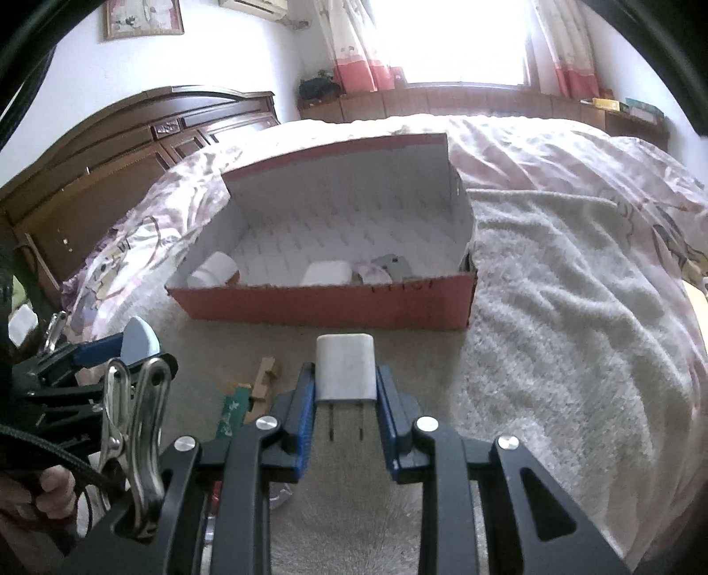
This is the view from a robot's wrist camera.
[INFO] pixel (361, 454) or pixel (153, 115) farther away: pixel (153, 115)
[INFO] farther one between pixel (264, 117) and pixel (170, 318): pixel (264, 117)
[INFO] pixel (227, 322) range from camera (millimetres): 246
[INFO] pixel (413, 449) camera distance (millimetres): 71
